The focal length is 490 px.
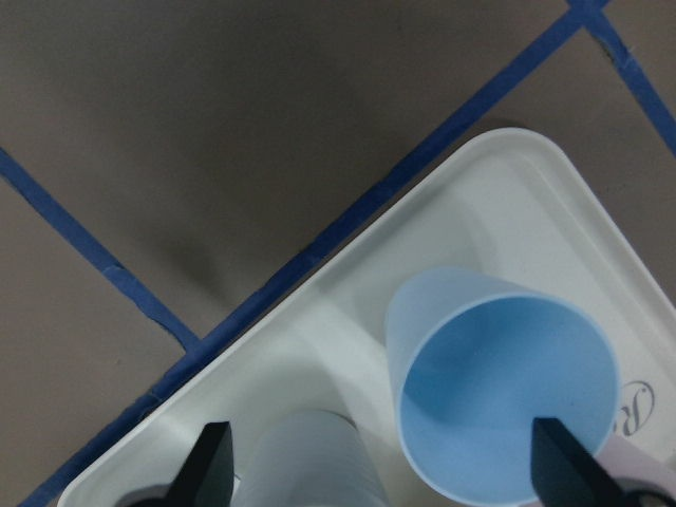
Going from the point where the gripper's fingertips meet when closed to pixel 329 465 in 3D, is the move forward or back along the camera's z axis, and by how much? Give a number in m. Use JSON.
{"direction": "forward", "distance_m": 0.027}

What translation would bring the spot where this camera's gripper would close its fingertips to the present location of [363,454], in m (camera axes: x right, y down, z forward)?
(-0.002, 0.031, 0.057)

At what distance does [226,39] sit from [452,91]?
103 mm

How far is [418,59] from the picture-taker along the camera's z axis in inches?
8.70

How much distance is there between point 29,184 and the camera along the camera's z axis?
0.707ft

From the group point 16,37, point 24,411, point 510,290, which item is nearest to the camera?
point 510,290

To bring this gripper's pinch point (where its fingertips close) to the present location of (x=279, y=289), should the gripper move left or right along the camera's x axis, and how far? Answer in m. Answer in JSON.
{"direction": "left", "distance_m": 0.042}

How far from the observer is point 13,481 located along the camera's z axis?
0.242 meters

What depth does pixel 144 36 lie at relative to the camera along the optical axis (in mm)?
209

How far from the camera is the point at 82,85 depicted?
0.210 metres

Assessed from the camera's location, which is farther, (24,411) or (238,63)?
(24,411)

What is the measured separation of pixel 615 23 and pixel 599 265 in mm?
114

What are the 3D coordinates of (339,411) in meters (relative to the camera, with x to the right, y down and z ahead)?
(-0.001, 0.079, 0.248)

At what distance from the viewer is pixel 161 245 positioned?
0.226 meters

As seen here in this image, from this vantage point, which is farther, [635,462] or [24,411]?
[24,411]

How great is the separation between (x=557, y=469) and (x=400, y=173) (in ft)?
0.465

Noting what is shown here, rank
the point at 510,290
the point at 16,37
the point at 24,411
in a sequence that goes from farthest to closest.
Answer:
the point at 24,411 > the point at 16,37 > the point at 510,290

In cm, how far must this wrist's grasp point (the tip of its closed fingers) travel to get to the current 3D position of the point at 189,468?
6.4

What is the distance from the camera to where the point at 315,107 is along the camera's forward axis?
0.221m

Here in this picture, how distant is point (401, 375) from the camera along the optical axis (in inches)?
6.20

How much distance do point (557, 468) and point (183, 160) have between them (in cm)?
18.6

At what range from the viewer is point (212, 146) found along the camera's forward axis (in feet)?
0.722

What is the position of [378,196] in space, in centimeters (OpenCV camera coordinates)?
(1.8, -2.8, 23.1)

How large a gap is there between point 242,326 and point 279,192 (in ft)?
0.221

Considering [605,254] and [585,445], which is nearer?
[585,445]

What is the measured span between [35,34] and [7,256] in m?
0.097

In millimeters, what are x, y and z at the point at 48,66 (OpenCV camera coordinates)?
(-125, -81, 208)
